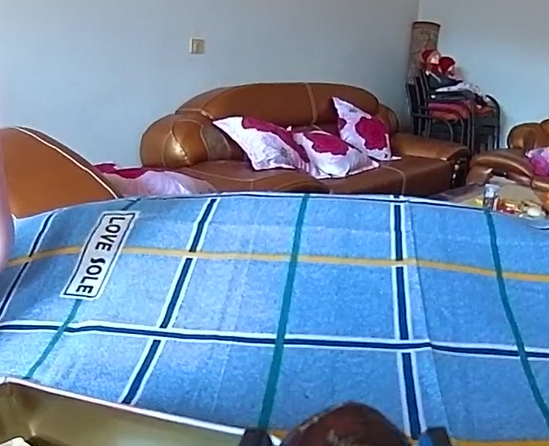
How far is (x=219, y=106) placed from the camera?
8.506ft

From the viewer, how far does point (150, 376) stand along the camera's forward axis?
0.264 metres

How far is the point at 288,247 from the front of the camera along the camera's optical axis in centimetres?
36.2

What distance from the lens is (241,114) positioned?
263.5 cm

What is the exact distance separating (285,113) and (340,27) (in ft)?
3.738

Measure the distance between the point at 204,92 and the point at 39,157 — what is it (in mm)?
1751

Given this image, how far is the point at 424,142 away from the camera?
133.50 inches

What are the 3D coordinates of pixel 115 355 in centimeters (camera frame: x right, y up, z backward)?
(-10.1, -7.8, -28.3)

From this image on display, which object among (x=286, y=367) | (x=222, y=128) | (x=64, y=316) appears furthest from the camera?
(x=222, y=128)

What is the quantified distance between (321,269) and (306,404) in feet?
0.396

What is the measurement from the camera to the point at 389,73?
13.189 feet

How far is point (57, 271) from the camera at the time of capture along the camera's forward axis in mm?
362

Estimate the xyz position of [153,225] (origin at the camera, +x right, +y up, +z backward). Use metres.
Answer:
(-0.099, 0.000, -0.390)

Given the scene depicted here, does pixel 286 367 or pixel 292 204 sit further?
pixel 292 204

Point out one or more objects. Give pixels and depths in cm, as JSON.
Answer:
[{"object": "worktop", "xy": [517, 301], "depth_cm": 31.1}, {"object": "metal tin", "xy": [107, 416], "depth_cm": 18.1}]

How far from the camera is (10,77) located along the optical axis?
193.0cm

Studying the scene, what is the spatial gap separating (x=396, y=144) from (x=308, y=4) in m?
1.206
